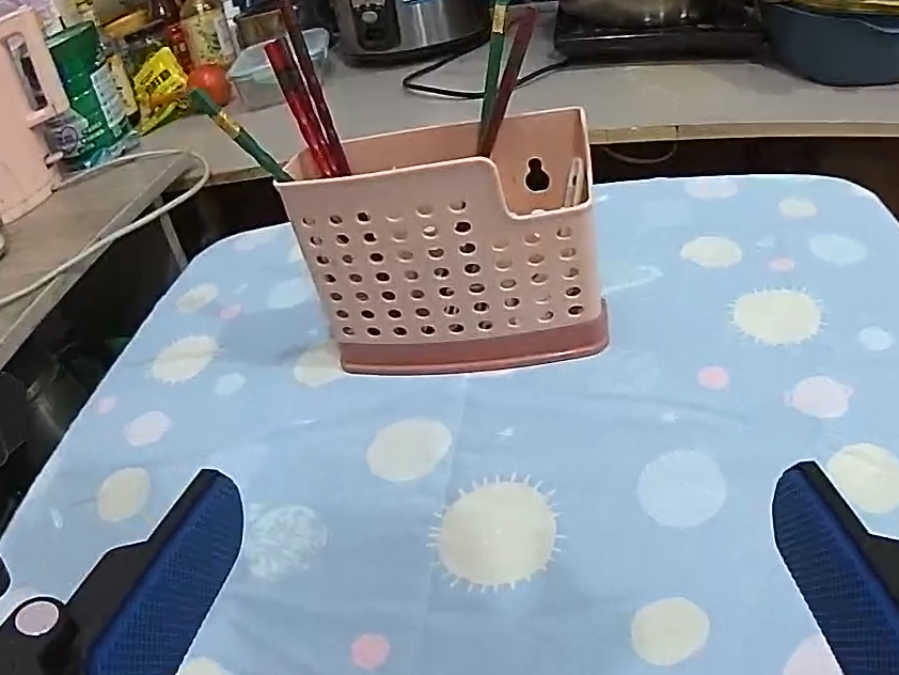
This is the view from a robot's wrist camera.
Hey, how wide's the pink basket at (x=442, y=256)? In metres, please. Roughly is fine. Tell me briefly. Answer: Side to side, the width of the pink basket at (x=442, y=256) is about 0.18 metres.
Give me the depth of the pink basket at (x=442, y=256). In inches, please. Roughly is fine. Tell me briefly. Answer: Measured from the camera, the pink basket at (x=442, y=256) is 15 inches away.
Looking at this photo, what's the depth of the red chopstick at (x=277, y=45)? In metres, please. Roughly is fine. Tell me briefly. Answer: The camera sees the red chopstick at (x=277, y=45) at a depth of 0.39 metres.
